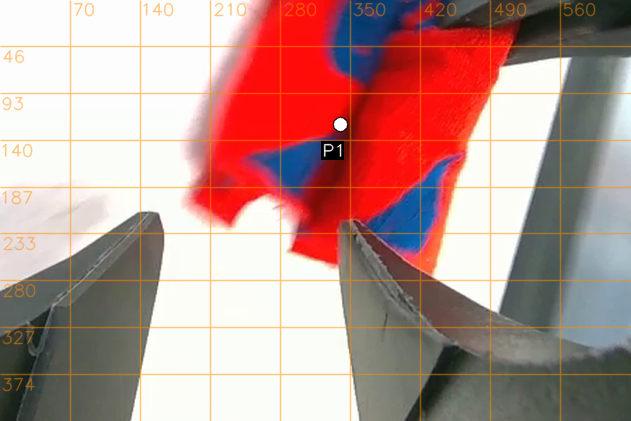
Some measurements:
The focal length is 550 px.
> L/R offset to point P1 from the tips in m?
0.034 m right
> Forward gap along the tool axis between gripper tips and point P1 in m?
0.075 m
